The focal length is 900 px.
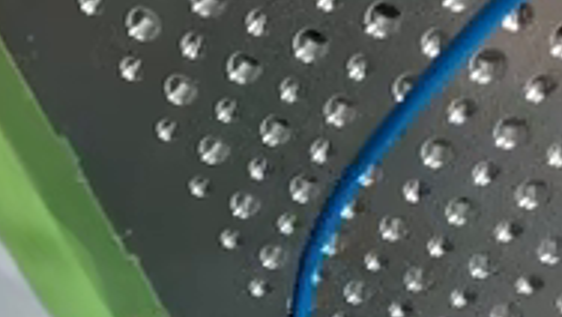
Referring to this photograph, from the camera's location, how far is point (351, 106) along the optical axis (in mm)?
246

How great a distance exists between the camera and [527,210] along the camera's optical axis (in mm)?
247

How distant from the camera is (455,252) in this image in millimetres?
260

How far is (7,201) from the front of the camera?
0.947 feet

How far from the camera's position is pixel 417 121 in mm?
240

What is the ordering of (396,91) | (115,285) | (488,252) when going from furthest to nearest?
1. (115,285)
2. (488,252)
3. (396,91)

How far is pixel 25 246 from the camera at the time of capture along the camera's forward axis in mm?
298

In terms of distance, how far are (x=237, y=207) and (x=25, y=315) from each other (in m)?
0.100

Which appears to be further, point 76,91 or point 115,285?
point 115,285

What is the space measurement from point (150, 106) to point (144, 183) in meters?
0.027

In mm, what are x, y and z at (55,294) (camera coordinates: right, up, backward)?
(-77, -47, -307)

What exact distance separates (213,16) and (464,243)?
9.5 cm

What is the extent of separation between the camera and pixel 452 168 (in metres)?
0.246

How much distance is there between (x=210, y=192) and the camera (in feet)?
0.882

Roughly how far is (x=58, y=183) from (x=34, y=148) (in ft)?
0.044

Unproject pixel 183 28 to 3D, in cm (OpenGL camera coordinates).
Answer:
(-2.5, 3.4, -24.2)

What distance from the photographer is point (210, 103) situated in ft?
0.828

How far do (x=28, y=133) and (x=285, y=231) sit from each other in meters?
0.082

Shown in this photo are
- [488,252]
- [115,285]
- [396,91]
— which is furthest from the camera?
[115,285]

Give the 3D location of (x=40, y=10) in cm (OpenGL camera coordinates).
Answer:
(-6.4, 3.9, -24.9)

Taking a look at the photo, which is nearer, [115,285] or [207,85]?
[207,85]

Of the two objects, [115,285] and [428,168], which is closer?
[428,168]

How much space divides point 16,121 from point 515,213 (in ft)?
0.483
